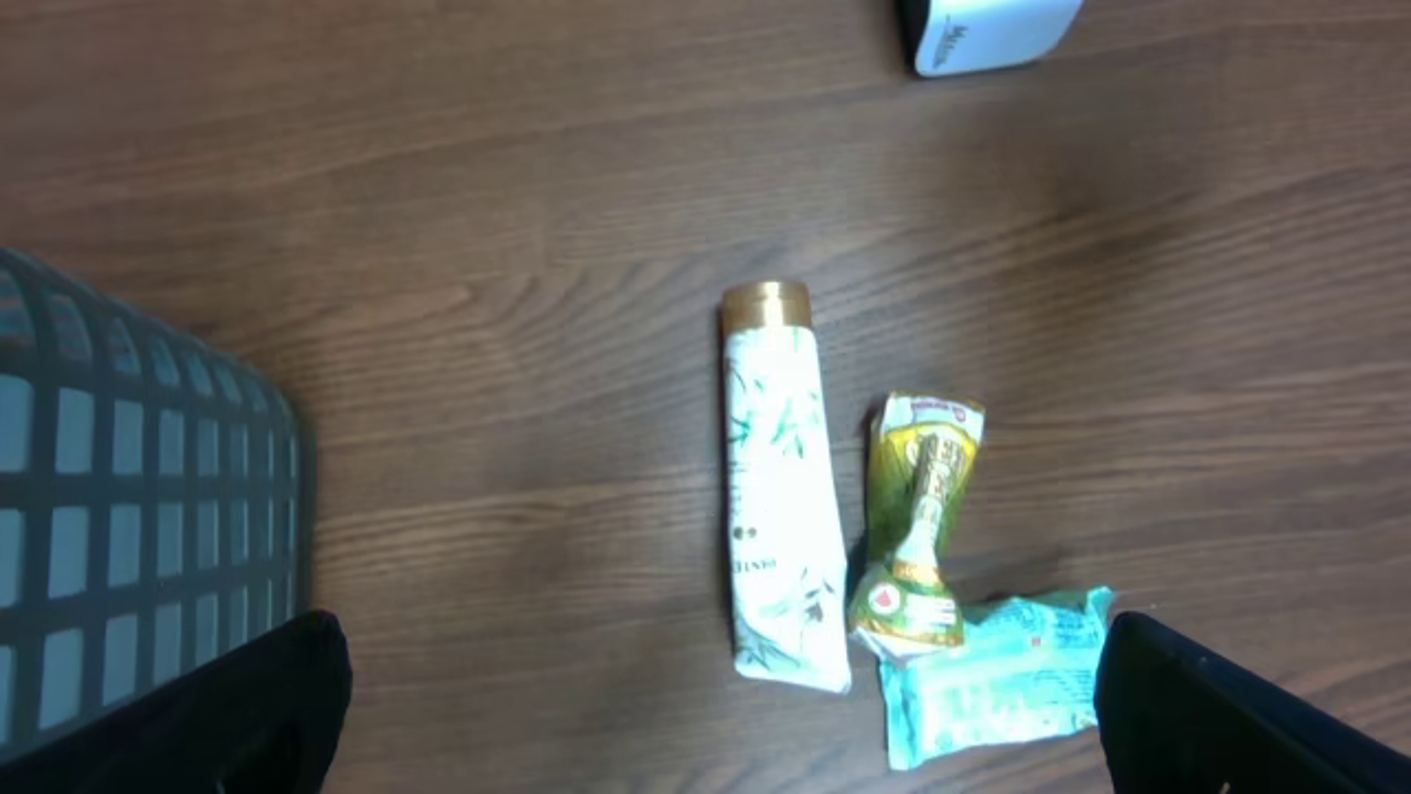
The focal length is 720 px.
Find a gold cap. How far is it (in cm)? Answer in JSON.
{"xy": [761, 305], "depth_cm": 37.6}
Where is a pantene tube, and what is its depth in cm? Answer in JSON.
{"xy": [785, 530], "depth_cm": 35.9}
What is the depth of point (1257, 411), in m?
0.418
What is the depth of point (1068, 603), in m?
0.379
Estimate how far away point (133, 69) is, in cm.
43.2
